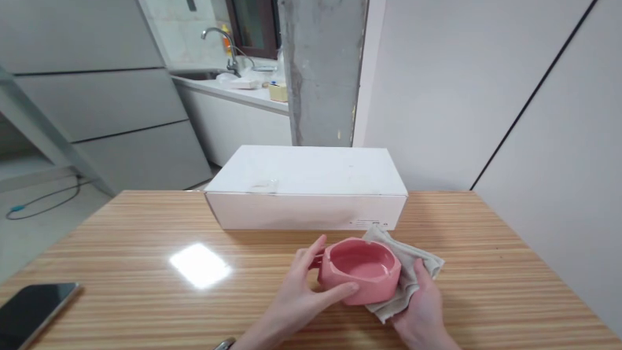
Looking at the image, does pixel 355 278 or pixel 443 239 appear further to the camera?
pixel 443 239

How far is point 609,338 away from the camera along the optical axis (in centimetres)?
26.1

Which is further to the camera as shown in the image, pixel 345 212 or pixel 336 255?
pixel 345 212

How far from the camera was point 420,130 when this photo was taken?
0.63 metres

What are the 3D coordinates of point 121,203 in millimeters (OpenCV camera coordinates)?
(-410, 86, 594)

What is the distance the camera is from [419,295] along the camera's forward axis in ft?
0.91

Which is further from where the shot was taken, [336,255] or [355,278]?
[336,255]

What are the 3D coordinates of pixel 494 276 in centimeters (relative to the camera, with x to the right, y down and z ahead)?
(30.4, 22.4, 35.6)

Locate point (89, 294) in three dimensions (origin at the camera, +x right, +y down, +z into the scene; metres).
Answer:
(-0.327, 0.240, 0.399)

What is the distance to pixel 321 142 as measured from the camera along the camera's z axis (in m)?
0.85

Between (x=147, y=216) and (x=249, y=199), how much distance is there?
0.27 m

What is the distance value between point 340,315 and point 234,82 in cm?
130.5

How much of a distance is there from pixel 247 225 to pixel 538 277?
20.69 inches

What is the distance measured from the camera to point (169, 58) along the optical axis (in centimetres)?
237.3

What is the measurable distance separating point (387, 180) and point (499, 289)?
0.29 metres

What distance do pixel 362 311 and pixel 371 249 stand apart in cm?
11.3

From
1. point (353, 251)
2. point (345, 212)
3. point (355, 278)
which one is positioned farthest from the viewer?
point (345, 212)

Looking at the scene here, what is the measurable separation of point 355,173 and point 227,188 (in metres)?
0.23

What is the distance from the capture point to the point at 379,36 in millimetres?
576

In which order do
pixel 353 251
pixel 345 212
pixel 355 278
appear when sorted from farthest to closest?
pixel 345 212
pixel 353 251
pixel 355 278

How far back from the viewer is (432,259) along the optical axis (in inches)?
12.24

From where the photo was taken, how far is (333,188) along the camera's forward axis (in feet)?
1.41

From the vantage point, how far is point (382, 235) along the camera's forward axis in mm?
356
